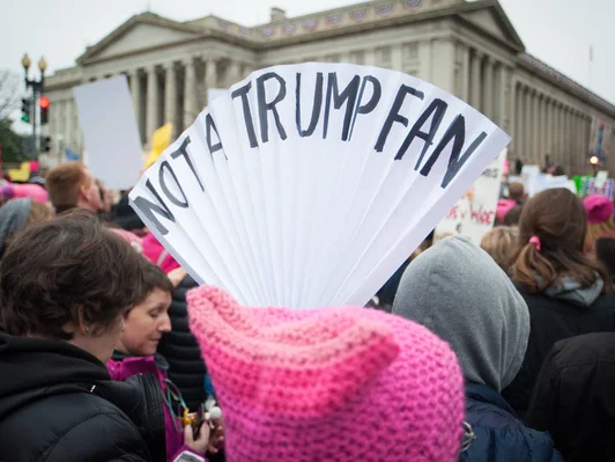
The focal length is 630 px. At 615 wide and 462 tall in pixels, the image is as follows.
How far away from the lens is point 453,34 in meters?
42.3

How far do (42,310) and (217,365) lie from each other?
93 centimetres

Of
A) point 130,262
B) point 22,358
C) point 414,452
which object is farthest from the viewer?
point 130,262

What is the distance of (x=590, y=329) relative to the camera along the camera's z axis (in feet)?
8.92

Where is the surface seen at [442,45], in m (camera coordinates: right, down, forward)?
(9.11, -12.51, 42.32)

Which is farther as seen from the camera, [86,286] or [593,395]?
[593,395]

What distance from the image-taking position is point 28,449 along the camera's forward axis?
4.66ft

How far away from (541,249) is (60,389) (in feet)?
7.52

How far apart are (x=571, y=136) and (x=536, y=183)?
2454 inches

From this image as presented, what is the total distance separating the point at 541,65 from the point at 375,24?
24560 mm

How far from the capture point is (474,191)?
616 centimetres

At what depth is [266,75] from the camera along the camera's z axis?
1388 mm

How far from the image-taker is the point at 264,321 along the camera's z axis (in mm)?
1059

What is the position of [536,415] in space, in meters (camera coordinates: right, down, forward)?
(0.78, 0.63, 2.14)

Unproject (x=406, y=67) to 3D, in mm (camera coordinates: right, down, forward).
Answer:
(6871, -11334, 43495)

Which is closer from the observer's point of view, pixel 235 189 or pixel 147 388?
pixel 235 189

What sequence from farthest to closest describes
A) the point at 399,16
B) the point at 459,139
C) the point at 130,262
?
the point at 399,16 → the point at 130,262 → the point at 459,139

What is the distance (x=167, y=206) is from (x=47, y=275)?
475 mm

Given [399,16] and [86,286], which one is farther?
[399,16]

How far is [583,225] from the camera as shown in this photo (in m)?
2.99

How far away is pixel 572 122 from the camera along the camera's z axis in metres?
69.2

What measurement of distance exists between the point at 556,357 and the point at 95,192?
3.12m

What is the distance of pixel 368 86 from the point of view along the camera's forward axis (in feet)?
4.35
